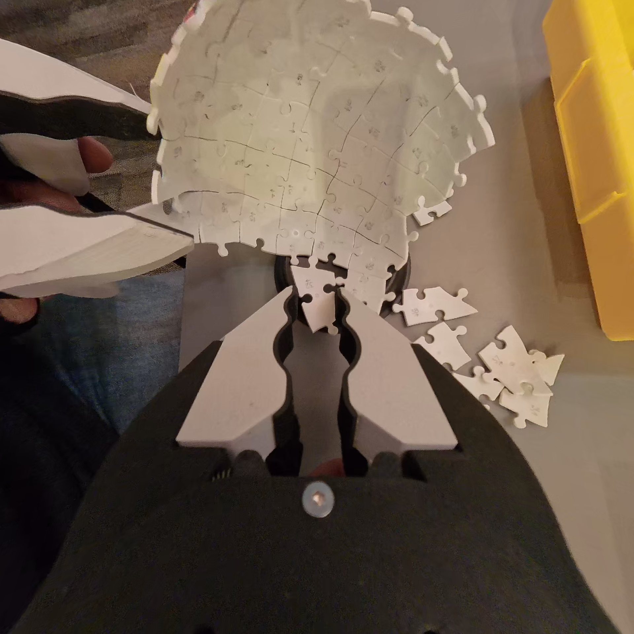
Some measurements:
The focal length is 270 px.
1. Distance of the black stand at pixel [399, 274] from the lens? I need it in cm. Just the number.
16.6
2. distance camera the spot at pixel [364, 338]
I need it in cm. Just the number.
9.7
3. Distance from camera: which is greater, the spot at pixel [127, 202] or the spot at pixel [519, 397]?
spot at pixel [127, 202]
4. The spot at pixel [211, 224] closer than 24 cm to the lens? Yes or no?
yes
5. Estimate depth: the spot at pixel [230, 322]. I need it in cm. Just the number.
18.4
6. Compute the depth difference, the spot at pixel [590, 568] minus the spot at pixel [469, 113]. I need it in cm. Just the number.
3.4
7. Distance from the spot at pixel [230, 322] to the black stand at pixel [399, 274]? I need it in cm. Just the number.
11.7
